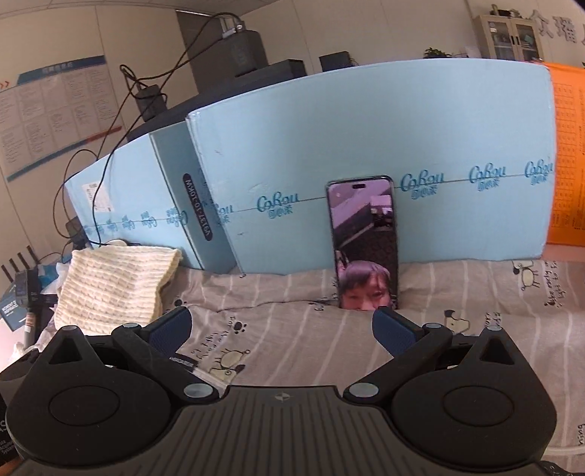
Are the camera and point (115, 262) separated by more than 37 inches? No
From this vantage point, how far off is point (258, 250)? 14.9 inches
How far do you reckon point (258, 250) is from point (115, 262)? 11.4 inches
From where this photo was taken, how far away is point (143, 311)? 14.6 inches
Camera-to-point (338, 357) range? 10.8 inches
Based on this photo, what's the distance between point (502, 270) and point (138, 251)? 23.1 inches
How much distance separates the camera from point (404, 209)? 12.2 inches
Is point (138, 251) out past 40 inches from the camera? No
